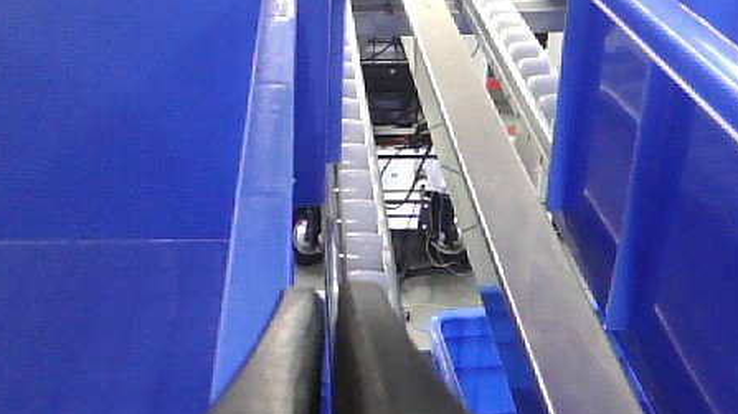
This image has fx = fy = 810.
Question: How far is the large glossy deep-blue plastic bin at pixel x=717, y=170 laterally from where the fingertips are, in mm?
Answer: My estimate is 146 mm to the right.

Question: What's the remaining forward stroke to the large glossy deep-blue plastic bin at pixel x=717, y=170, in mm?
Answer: 176 mm along the approach axis.

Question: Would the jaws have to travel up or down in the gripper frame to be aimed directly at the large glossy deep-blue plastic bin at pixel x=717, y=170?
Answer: The gripper should go down.

